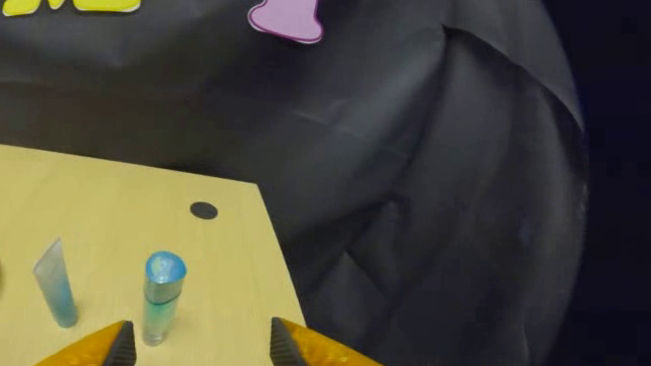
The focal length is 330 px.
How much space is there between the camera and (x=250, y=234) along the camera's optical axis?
586 millimetres

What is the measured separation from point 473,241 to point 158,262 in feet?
2.271

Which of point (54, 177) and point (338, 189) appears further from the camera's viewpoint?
point (338, 189)

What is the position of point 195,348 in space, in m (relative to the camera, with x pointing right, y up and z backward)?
(-0.141, -0.226, -0.329)

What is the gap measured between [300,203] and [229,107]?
0.335 metres

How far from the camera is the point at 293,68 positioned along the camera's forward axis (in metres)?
0.653

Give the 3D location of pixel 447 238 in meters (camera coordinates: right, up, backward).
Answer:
(0.313, -0.140, -0.778)

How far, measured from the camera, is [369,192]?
89.5 centimetres

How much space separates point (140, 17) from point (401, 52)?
56.2 cm

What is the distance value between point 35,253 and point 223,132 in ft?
1.531

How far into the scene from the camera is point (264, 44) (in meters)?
0.603

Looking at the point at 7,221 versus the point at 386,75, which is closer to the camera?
the point at 7,221

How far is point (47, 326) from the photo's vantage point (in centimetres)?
24.2

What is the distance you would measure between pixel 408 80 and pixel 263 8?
0.377 meters

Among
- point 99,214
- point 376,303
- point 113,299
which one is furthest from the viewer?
point 376,303

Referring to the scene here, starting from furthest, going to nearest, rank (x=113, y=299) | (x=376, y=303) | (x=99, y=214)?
(x=376, y=303)
(x=99, y=214)
(x=113, y=299)

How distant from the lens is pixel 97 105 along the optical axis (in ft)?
1.783

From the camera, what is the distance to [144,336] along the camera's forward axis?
11.43 inches

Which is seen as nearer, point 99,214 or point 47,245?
point 47,245

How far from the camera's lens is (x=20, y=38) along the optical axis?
398 mm

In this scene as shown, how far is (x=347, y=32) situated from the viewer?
65.1 centimetres

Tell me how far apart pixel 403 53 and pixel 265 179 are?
0.484 meters

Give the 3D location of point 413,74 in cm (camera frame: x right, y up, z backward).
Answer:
(23.2, 29.0, -75.4)
